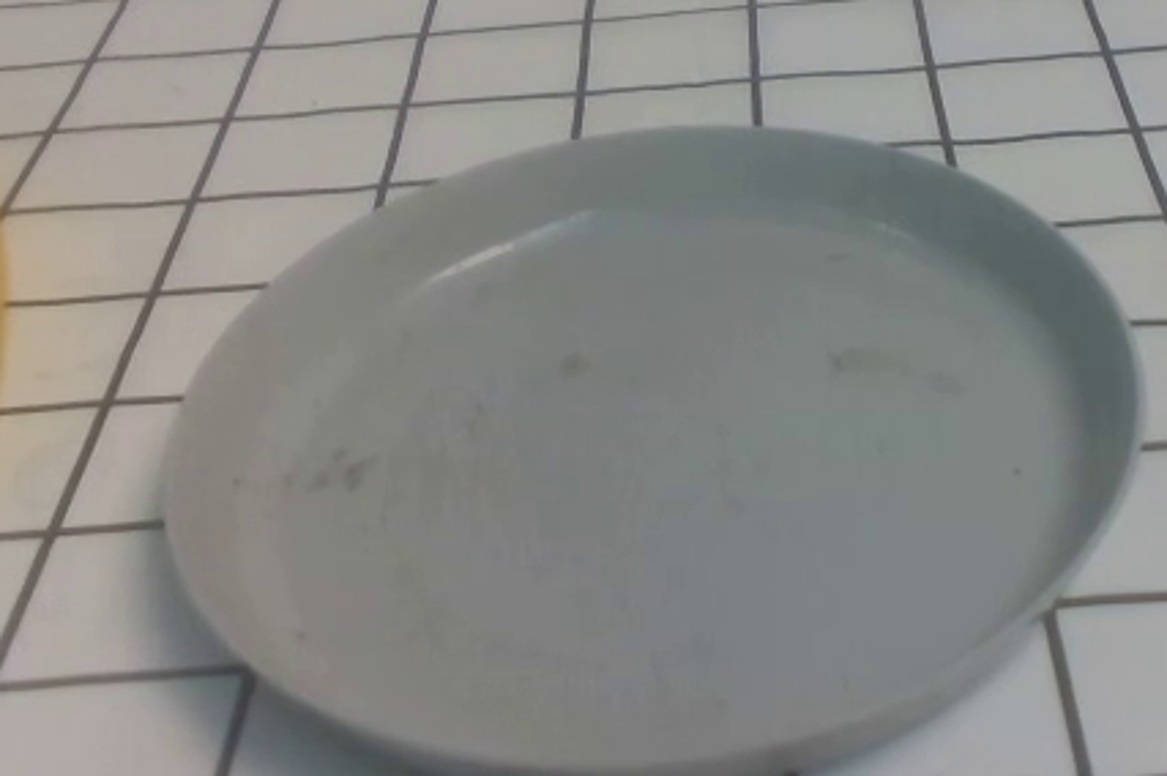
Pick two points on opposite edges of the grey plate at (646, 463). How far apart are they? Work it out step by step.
Physical span ≈ 18.5 cm
Edges: (166, 524), (1140, 403)
Span in the image = √((1140 - 166)² + (524 - 403)²) = 981 px
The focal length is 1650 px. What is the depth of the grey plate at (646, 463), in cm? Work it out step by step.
Depth = focal length · physical span / span in the image = 1650 · 18.5 / 981 = 31.1 cm
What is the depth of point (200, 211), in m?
0.42
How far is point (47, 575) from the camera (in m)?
0.32
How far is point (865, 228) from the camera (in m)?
0.39
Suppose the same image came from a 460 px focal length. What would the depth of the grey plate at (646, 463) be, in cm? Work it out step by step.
Depth = focal length · physical span / span in the image = 460 · 18.5 / 981 = 8.7 cm
